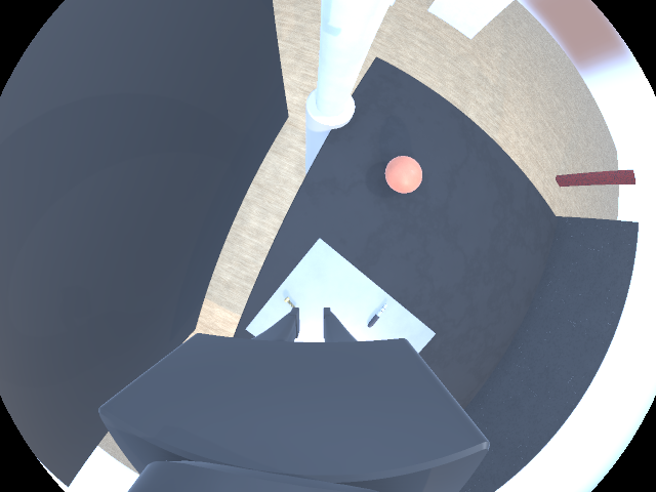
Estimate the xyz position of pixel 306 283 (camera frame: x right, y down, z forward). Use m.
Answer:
(-0.038, 0.069, 0.406)

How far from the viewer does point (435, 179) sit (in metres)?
0.407

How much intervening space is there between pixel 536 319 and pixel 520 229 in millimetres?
289

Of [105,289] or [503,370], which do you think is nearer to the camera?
[105,289]

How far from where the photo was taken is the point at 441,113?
0.391 metres

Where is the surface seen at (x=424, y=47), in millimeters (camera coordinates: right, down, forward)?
(621, -1271, 941)

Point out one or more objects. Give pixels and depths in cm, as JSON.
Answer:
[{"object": "plug", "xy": [376, 317], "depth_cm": 41.7}, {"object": "ball", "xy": [403, 174], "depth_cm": 33.6}]

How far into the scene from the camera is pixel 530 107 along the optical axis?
105.9 cm

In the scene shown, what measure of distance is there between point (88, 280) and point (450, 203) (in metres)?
0.704

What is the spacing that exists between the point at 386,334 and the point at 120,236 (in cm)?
56.2

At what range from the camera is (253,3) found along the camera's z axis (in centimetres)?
23.4

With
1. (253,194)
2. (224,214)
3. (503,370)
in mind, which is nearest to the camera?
(503,370)

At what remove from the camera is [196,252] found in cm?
69.3

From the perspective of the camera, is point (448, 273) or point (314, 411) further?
point (448, 273)

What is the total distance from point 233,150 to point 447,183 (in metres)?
0.599

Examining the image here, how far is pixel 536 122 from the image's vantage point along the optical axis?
1080 millimetres

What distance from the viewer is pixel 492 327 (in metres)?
0.473

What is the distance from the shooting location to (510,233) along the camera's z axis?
44.4cm
